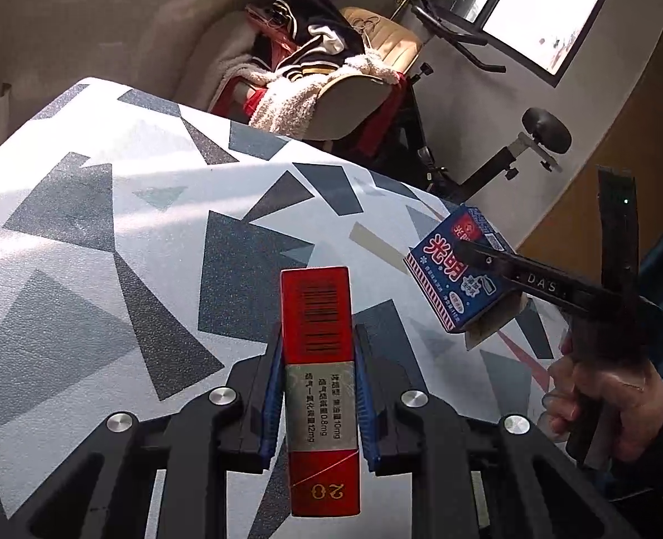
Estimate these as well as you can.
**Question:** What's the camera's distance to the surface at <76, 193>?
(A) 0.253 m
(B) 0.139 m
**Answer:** A

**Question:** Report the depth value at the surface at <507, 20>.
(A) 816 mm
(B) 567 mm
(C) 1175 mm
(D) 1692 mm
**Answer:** C

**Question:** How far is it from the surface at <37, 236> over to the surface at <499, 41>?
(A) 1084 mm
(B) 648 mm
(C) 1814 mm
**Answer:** C

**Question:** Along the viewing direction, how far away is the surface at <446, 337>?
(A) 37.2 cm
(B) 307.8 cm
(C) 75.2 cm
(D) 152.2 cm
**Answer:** A

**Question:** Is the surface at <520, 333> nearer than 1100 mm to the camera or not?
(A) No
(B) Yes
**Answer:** B

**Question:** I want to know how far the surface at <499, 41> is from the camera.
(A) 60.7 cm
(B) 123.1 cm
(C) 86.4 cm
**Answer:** B

